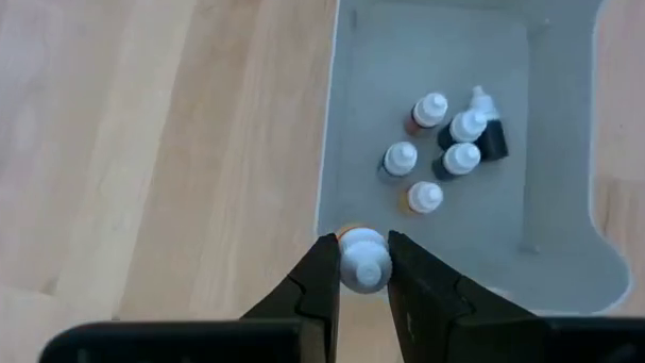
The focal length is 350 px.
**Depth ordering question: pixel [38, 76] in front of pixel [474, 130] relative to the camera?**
No.

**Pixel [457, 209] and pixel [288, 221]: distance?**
4.5 inches.

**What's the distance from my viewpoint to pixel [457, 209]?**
9.0 inches.

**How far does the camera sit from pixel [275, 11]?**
9.8 inches.

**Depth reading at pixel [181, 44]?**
9.9 inches.

